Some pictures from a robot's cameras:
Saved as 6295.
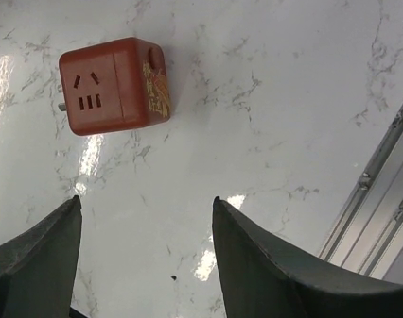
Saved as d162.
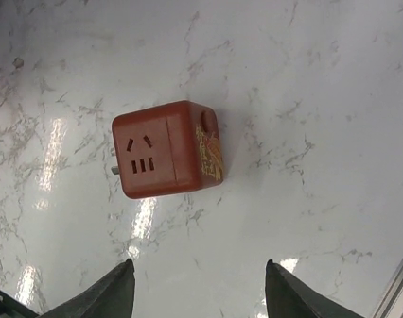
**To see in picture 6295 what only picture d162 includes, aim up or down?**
Up.

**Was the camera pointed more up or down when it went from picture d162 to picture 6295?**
Down.

